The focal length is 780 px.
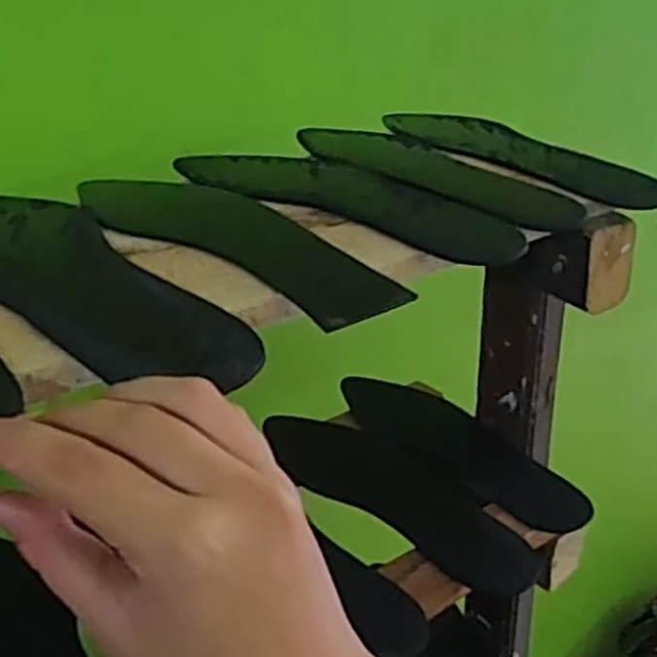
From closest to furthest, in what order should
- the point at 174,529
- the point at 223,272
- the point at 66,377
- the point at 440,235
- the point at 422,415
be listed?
the point at 174,529 < the point at 66,377 < the point at 223,272 < the point at 440,235 < the point at 422,415

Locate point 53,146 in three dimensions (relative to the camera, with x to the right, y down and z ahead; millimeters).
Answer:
(-209, -139, 595)

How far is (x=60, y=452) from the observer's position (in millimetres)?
212

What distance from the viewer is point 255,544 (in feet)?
0.675

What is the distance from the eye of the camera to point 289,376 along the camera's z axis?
2.471 ft

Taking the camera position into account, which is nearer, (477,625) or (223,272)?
(223,272)

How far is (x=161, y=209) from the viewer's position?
1.354 feet

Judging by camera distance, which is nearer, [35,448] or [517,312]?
[35,448]

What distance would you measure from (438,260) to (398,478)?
24.3 cm

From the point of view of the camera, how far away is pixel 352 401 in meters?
0.664

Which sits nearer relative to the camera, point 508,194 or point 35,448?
point 35,448

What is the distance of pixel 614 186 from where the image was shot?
0.460 meters

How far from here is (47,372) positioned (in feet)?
0.928

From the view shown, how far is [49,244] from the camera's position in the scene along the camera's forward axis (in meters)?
0.368

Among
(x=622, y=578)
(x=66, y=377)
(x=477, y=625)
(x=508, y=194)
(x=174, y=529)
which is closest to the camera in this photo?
(x=174, y=529)

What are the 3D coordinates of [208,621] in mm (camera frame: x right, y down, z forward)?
(-31, 76, 205)

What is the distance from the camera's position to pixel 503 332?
584 millimetres

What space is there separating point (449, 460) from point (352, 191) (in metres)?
0.251

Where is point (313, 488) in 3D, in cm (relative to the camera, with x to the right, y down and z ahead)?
(-1.0, 11.7, 57.2)

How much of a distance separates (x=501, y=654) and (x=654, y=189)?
1.508 feet

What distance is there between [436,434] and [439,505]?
0.287ft

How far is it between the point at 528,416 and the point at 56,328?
39.8 cm
